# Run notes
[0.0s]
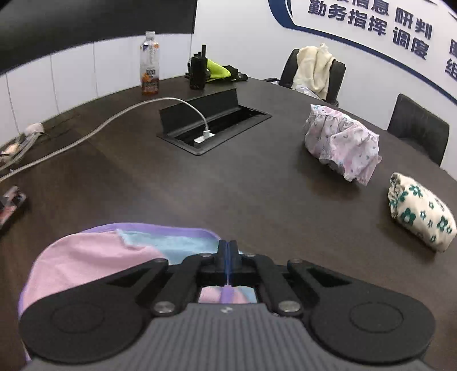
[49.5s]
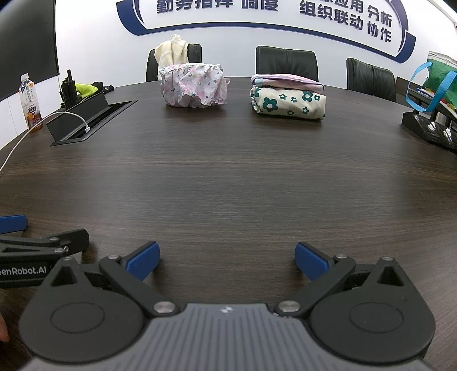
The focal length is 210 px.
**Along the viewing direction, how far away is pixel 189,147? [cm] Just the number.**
30.5

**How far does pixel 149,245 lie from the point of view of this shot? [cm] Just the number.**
12.1

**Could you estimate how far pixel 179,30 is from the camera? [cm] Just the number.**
194.3

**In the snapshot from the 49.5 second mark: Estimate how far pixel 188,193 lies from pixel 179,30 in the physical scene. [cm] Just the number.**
264.7

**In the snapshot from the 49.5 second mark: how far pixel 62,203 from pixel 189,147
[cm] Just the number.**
19.5

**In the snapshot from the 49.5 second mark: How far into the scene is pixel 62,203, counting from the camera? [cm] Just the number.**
20.5

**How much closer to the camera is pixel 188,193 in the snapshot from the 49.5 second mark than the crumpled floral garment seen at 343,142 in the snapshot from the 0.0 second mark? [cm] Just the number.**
10.2

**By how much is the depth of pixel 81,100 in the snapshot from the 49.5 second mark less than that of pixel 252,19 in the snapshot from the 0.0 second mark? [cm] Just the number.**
131.4

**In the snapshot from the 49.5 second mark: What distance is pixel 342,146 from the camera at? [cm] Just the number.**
32.1

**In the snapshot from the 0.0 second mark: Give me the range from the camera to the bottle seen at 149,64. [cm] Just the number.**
54.9

